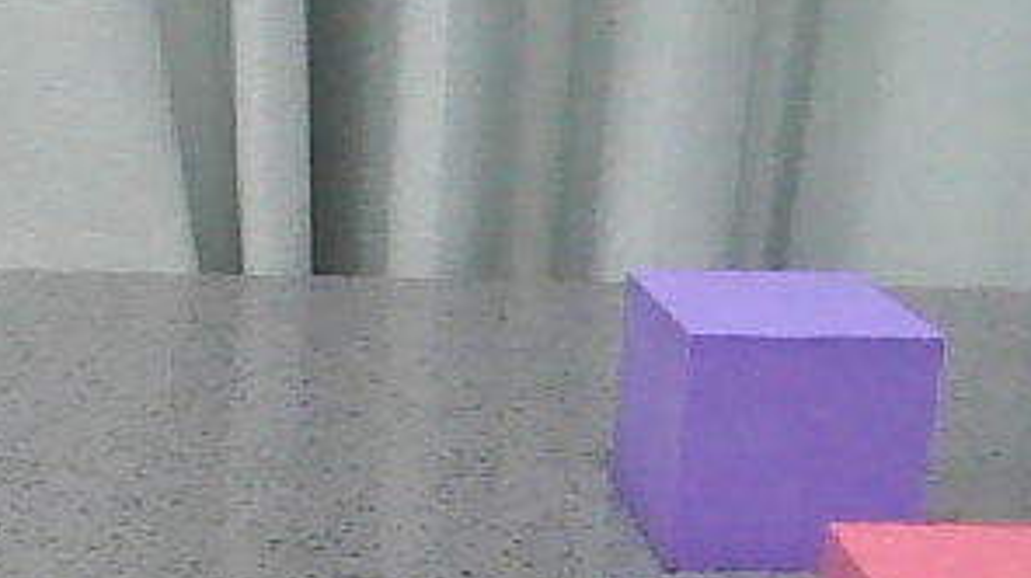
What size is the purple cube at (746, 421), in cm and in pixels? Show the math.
Real size ≈ 8.1 cm
Endpoints: (618, 421), (935, 421)
Apparent size = 935 − 618 = 317 px
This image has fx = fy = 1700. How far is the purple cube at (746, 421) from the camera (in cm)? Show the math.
Distance = focal length × real size / apparent size = 1700 × 8.1 / 317 = 43.4 cm
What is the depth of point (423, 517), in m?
0.439
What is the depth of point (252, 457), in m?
0.476
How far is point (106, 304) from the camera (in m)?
0.621
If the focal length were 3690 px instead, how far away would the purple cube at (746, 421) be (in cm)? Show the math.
Distance = focal length × real size / apparent size = 3690 × 8.1 / 317 = 94.3 cm
